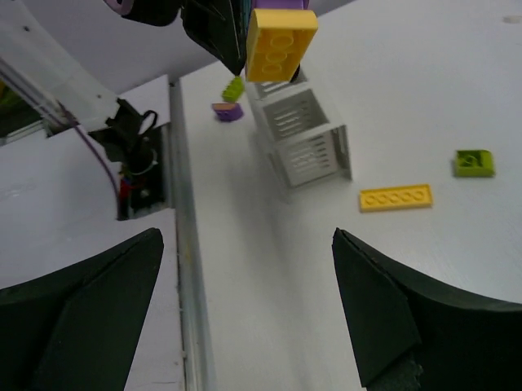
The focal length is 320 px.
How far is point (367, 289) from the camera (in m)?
0.104
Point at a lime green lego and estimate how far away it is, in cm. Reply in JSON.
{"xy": [475, 162], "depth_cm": 43.7}
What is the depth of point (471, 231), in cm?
40.8
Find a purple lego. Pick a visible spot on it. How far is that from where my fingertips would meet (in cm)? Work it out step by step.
Where the fingertips would meet: pixel (247, 235), depth ≈ 14.9 cm
Purple lego: pixel (229, 112), depth ≈ 63.9 cm
Ahead = object depth - fingertip depth = 63.9 - 14.9 = 49.0 cm
Right of the fingertips ≈ -5.7 cm
Down from the fingertips ≈ -19.3 cm
Straight-line distance = sqrt(ahead^2 + right^2 + down^2) = sqrt(49.0^2 + (-5.7)^2 + (-19.3)^2) = 53.0 cm
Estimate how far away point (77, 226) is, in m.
0.642
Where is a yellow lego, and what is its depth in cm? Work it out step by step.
Position in the image: (406, 197)
Edge pixels: (359, 201), (431, 195)
Apparent span = sqrt((431 - 359)^2 + (201 - 195)^2) = 72 px
Real span ≈ 9.6 cm
Depth = focal length * real span / apparent span = 320 * 9.6 / 72 = 42.7 cm
